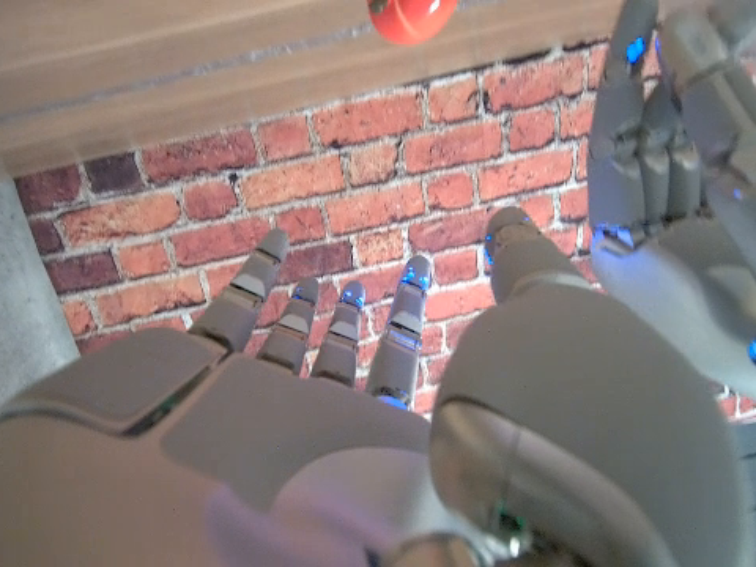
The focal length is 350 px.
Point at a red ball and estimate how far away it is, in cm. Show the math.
Location: (410, 21)
Edge pixels: (374, 22), (446, 22)
Apparent span = 446 - 374 = 72 px
True span ≈ 4.4 cm
Distance from the camera = focal length · true span / apparent span = 350 · 4.4 / 72 = 21.4 cm
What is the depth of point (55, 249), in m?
0.612
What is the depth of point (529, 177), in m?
0.649
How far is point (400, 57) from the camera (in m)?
0.444
